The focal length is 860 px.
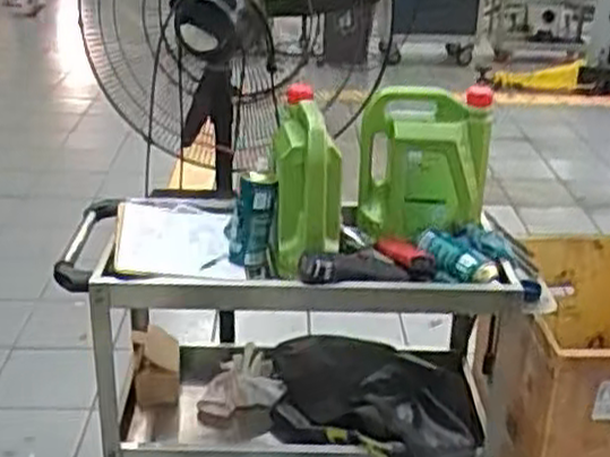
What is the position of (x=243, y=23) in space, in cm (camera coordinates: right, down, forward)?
(-11.2, -37.5, 156.7)

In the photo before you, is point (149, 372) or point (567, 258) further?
point (567, 258)

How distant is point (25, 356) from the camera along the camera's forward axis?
8.589 feet

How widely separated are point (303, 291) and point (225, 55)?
21.59 inches

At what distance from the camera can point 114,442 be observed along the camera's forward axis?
1536mm

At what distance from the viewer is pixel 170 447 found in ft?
5.050

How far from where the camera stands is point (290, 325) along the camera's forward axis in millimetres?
1950

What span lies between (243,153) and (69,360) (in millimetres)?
1075

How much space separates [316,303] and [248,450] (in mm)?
343

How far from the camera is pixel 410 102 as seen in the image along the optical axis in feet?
5.088

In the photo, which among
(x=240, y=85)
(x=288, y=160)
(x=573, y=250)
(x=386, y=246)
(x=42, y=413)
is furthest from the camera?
(x=42, y=413)

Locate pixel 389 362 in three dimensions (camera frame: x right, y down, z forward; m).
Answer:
(0.180, 0.284, 1.819)

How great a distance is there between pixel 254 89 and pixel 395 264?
1.988 feet

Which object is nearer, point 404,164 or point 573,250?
point 404,164

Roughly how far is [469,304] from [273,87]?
72.5 centimetres

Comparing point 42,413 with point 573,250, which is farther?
point 42,413

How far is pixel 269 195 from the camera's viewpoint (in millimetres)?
1432

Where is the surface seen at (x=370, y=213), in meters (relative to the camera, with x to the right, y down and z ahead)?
(0.124, -0.029, 1.620)

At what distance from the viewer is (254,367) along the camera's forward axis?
5.774 feet

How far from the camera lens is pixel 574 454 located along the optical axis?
1685 millimetres

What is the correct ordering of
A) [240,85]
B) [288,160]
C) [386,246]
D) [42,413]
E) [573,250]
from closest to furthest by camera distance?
[288,160] → [386,246] → [240,85] → [573,250] → [42,413]

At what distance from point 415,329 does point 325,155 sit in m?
1.471

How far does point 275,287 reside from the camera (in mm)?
1407
